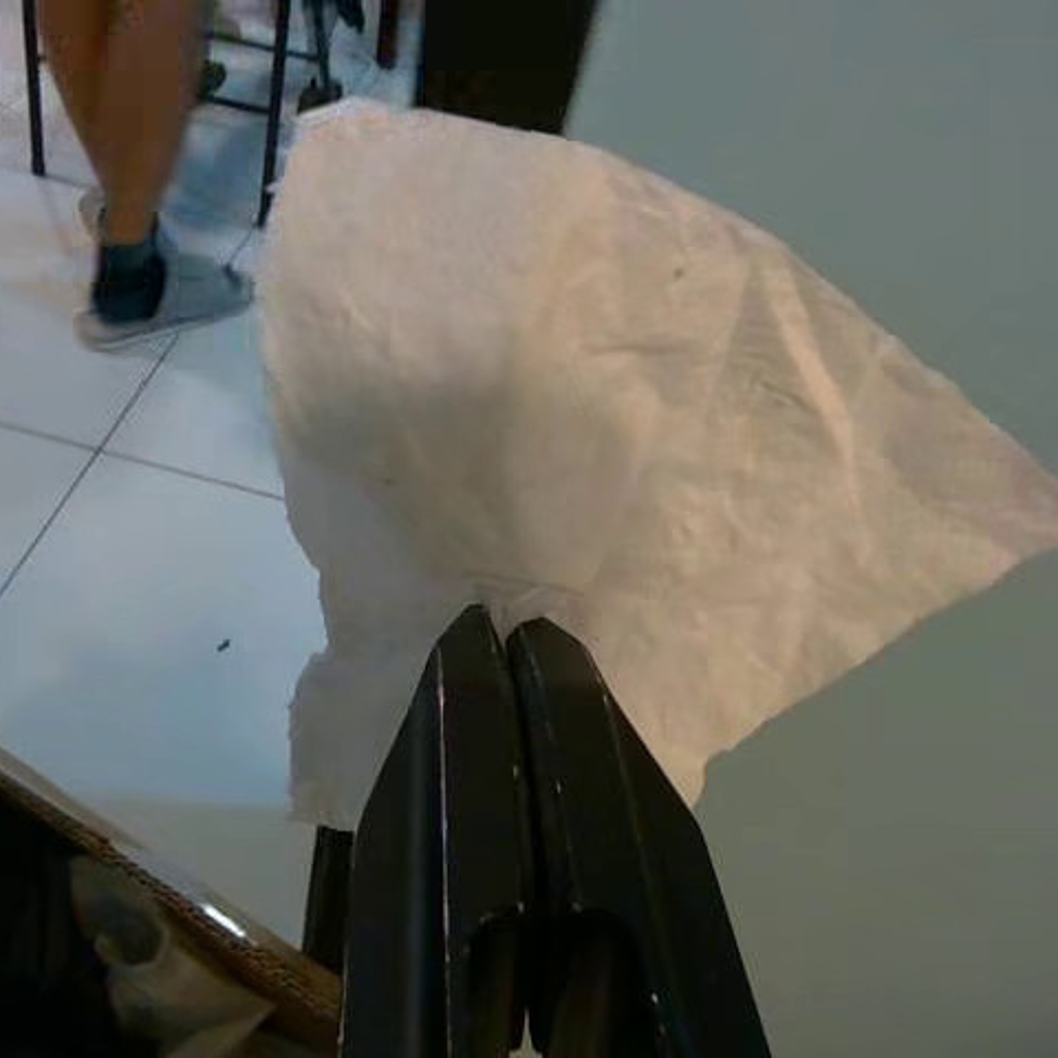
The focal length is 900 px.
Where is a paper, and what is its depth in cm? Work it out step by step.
Position in the image: (574, 397)
Edges: (667, 181), (705, 761)
Apparent size = √((705 - 667)² + (761 - 181)²) = 581 px
True size ≈ 7.4 cm
Distance = focal length × true size / apparent size = 900 × 7.4 / 581 = 11.5 cm
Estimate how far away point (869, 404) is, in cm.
11.1
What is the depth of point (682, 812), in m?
0.077
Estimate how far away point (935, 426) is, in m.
0.110
